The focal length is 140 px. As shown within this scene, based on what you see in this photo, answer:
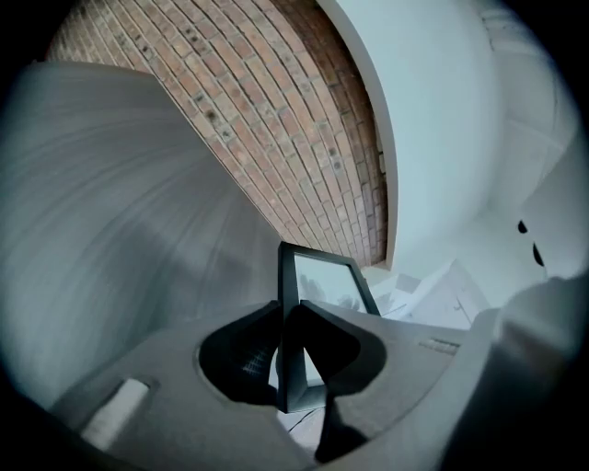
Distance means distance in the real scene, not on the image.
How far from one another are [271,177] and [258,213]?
188 millimetres

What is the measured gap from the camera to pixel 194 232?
11.09 inches

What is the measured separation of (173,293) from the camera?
7.13 inches

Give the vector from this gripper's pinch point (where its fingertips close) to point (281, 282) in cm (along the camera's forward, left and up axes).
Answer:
(1.4, 1.8, 0.8)

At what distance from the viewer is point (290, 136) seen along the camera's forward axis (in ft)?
1.64

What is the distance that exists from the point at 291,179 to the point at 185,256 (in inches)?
20.93

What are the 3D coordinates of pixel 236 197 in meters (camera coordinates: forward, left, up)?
(0.534, 0.230, 0.150)

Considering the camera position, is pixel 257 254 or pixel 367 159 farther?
pixel 367 159

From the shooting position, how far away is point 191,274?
0.23 meters

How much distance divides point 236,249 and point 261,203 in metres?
0.34

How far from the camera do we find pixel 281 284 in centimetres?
12.3

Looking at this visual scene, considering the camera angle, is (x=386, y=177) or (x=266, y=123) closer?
(x=266, y=123)

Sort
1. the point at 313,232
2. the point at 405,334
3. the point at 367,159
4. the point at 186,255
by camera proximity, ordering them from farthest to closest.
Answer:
1. the point at 313,232
2. the point at 367,159
3. the point at 186,255
4. the point at 405,334

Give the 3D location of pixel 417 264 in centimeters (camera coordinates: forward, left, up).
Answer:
(100.6, -114.1, -28.0)

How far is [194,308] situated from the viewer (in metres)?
0.20

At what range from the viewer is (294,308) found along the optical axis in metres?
0.11

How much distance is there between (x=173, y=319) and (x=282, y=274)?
0.677 feet

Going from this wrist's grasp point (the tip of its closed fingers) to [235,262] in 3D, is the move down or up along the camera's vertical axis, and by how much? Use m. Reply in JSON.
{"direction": "down", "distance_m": 0.027}

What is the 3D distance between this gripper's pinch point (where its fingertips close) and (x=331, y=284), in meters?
0.04

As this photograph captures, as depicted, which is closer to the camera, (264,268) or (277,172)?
(264,268)

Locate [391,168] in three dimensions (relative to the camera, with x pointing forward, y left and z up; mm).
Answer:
(539, -467, 308)

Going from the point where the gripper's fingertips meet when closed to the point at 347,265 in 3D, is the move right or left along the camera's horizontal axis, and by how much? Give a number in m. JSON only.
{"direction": "right", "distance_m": 0.058}

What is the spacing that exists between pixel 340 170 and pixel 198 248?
2.172ft

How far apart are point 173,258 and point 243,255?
0.740ft

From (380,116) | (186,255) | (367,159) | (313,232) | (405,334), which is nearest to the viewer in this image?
(405,334)

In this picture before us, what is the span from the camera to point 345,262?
0.16m

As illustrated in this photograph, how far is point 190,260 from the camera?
0.24 metres
